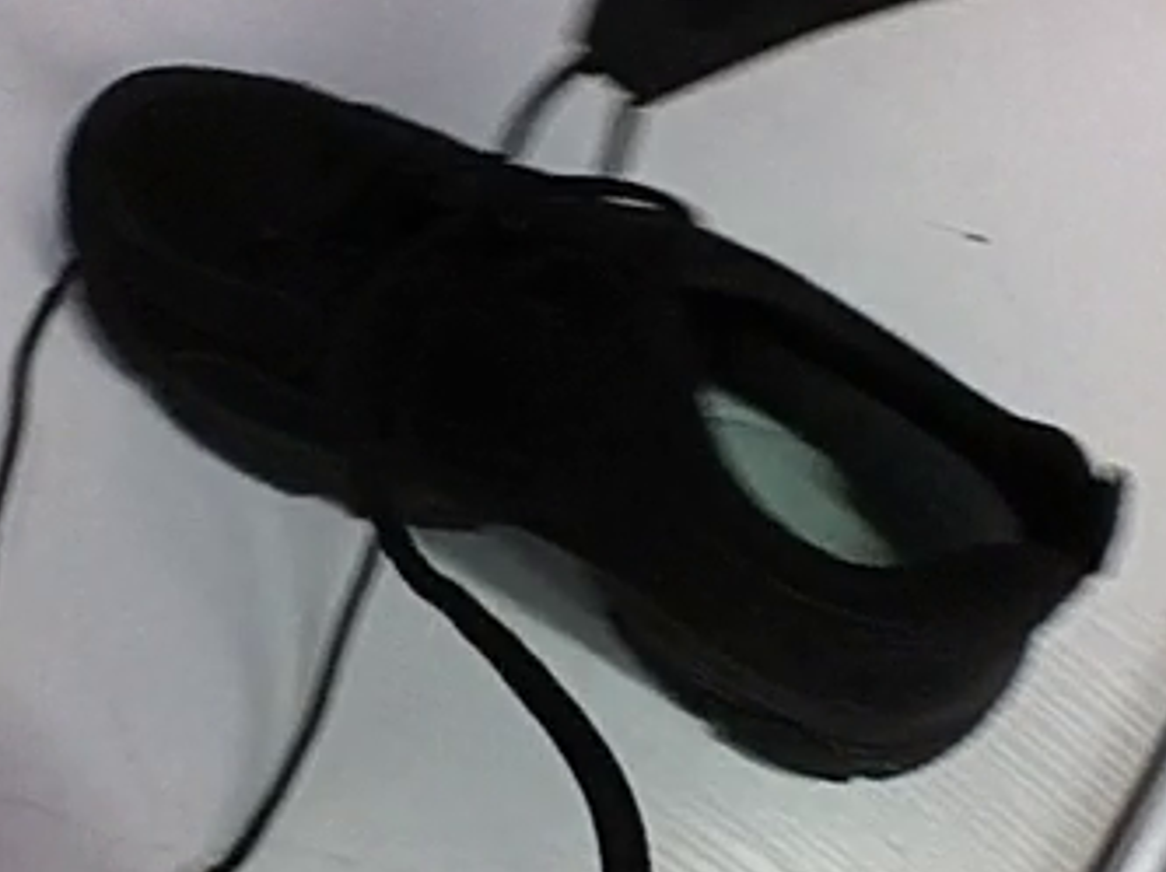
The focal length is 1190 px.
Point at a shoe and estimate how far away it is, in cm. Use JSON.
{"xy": [428, 330], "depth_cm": 24.7}
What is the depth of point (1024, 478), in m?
0.242
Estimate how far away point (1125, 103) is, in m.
0.410
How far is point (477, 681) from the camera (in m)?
0.303
